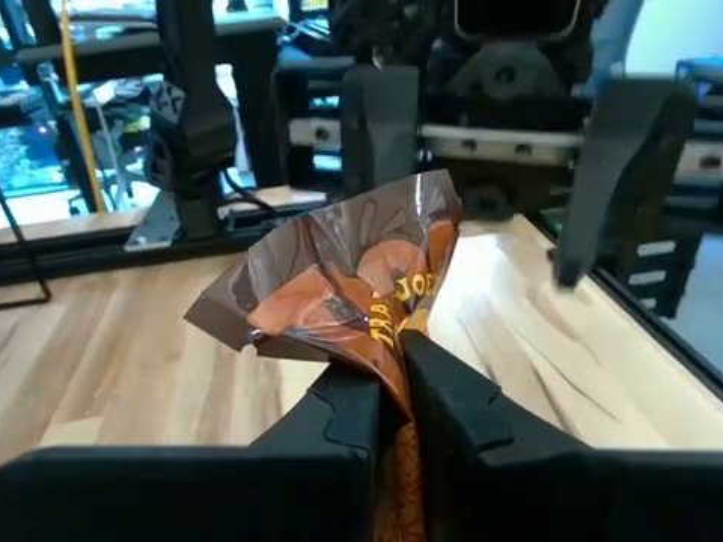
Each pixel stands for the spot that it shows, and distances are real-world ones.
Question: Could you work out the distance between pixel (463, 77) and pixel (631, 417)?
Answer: approx. 9.6 in

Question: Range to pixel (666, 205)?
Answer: approx. 7.5 in

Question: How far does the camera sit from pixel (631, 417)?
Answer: approx. 12.3 in

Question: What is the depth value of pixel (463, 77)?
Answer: approx. 7.4 in

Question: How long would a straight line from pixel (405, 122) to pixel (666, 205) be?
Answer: approx. 4.1 in

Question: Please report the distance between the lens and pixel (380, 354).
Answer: approx. 3.5 in

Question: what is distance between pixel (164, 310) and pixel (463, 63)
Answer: approx. 14.5 in

